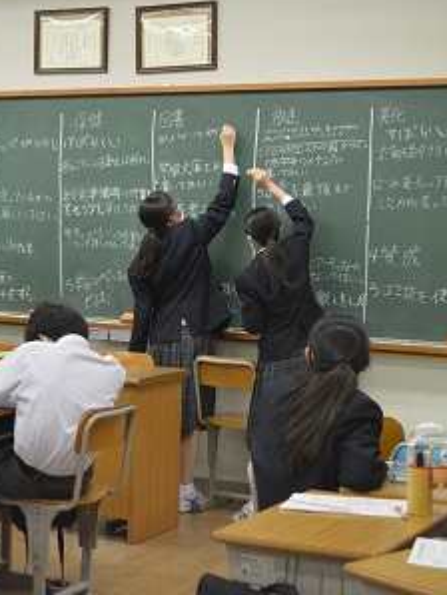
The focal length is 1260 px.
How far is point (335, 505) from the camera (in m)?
3.58
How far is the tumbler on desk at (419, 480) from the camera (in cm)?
349.4
